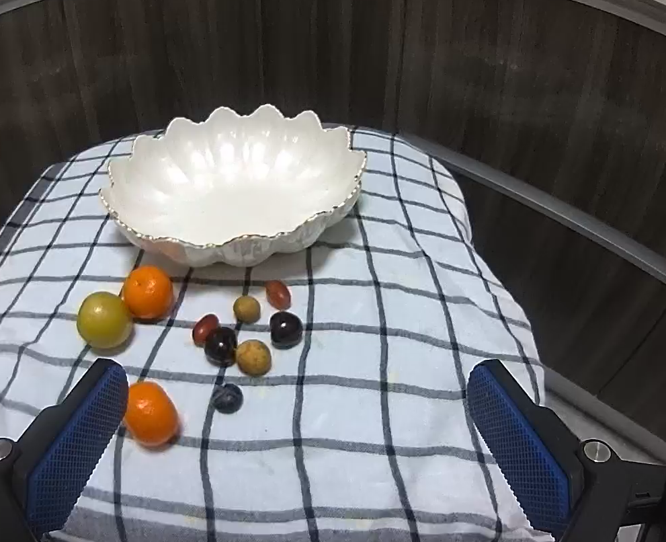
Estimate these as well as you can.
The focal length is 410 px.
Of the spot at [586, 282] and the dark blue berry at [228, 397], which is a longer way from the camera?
the spot at [586, 282]
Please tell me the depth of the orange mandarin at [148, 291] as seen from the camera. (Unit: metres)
0.325 metres
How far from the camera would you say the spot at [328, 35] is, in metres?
0.722 metres
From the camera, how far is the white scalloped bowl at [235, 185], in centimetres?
49.3 centimetres
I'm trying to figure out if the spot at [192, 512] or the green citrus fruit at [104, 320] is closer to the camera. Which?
the spot at [192, 512]
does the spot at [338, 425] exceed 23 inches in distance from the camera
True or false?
false
